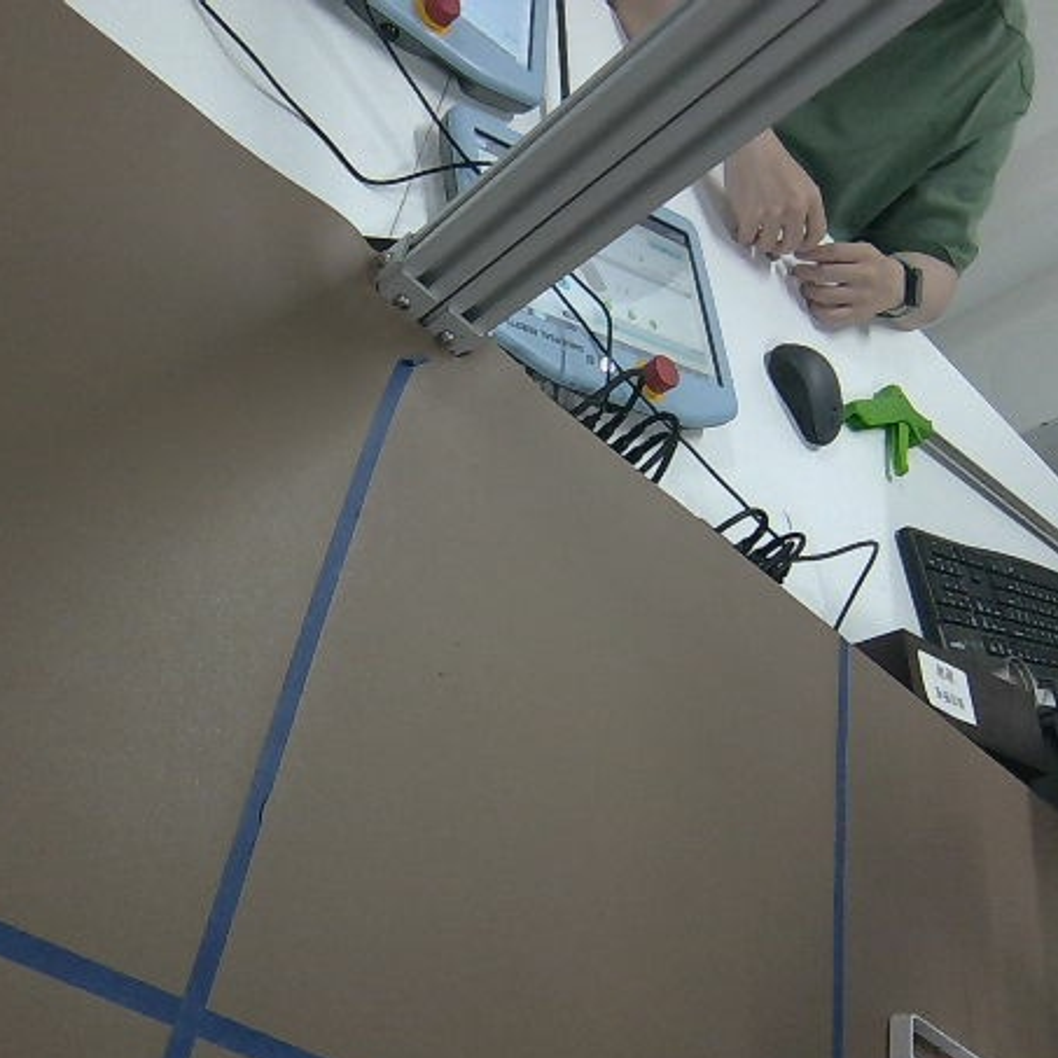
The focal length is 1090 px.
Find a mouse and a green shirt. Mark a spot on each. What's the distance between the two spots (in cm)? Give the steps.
Mouse: at (802, 374), depth ≈ 105.2 cm
Green shirt: at (902, 141), depth ≈ 128.2 cm
Difference across the image ≈ 38.0 cm
Depth difference = 128.2 - 105.2 = 23.0 cm
Straight-line distance = √(difference across the image² + depth difference²) = √(38.0² + 23.0²) = 44.4 cm
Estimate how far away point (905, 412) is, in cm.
118.7
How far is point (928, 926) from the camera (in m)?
0.713
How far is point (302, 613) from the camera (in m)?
0.486
